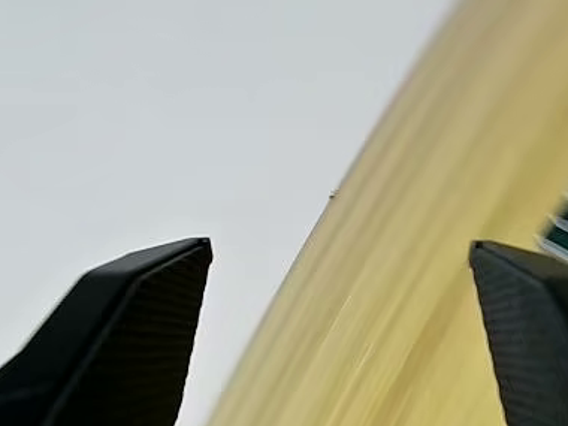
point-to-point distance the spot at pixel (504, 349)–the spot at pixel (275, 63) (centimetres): 56.2
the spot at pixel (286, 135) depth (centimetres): 60.4
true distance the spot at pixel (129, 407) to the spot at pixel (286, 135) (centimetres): 55.3
